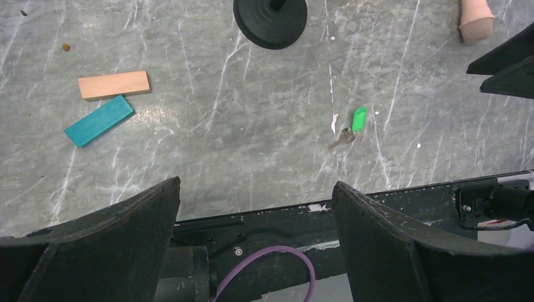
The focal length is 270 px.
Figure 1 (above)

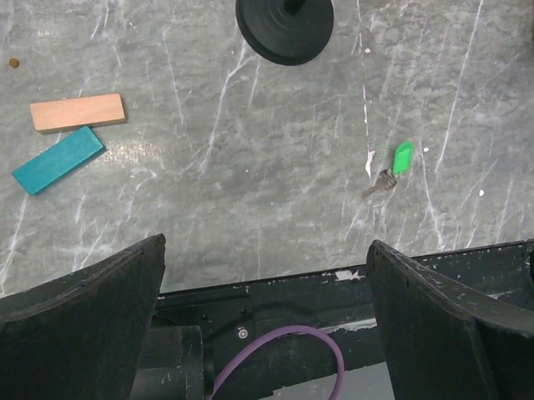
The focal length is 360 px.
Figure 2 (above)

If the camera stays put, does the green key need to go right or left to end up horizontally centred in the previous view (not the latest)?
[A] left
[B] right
[A] left
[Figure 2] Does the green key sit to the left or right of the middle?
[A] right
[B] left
[A] right
